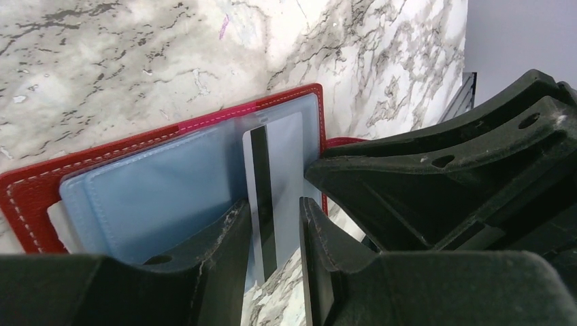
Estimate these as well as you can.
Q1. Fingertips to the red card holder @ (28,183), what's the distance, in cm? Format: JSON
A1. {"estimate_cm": 9.5}

